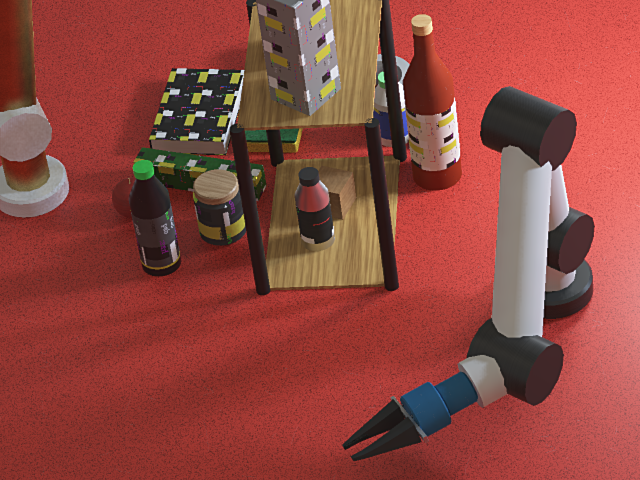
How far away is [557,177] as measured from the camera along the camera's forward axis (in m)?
4.011

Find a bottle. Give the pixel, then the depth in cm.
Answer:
(314, 211), 426.3 cm

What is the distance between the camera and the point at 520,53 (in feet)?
15.165

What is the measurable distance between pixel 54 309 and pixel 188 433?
0.350 metres

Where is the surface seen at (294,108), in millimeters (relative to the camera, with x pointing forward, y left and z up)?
(4075, 36, 187)

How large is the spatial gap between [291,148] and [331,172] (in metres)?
0.146

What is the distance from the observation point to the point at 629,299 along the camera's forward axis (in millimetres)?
4176

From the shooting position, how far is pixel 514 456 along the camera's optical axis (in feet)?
13.025

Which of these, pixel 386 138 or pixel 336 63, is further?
pixel 386 138

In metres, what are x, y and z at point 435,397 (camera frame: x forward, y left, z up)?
(3.877, -0.156, -0.213)

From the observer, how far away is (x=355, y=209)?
4377mm

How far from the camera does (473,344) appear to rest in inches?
153.90

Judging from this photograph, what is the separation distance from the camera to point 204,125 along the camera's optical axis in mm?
4527

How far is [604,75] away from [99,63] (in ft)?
2.727

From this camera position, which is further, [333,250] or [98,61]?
[98,61]

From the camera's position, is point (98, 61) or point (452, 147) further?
point (98, 61)

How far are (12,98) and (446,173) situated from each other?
0.668m

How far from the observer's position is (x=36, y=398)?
4.155 meters
